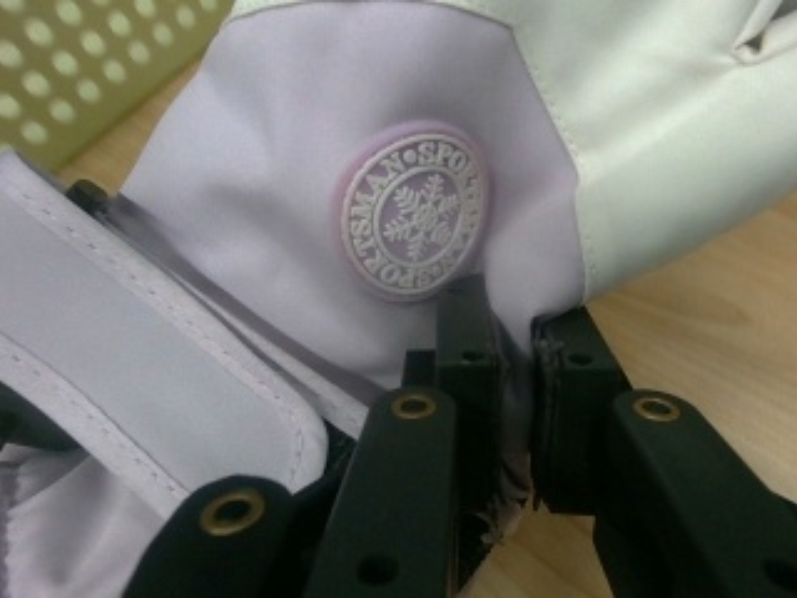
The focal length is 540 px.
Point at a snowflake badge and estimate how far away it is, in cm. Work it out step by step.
Location: (417, 190)
Endpoints: (362, 272), (471, 146)
Span in pixels = √((471 - 362)² + (272 - 146)²) = 167 px
Physical span ≈ 2.8 cm
Distance = focal length · physical span / span in pixels = 540 · 2.8 / 167 = 9.1 cm
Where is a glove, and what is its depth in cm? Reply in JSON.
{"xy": [402, 145], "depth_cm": 8.3}
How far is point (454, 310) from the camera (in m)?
0.092
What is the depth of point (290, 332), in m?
0.098
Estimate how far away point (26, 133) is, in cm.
23.5
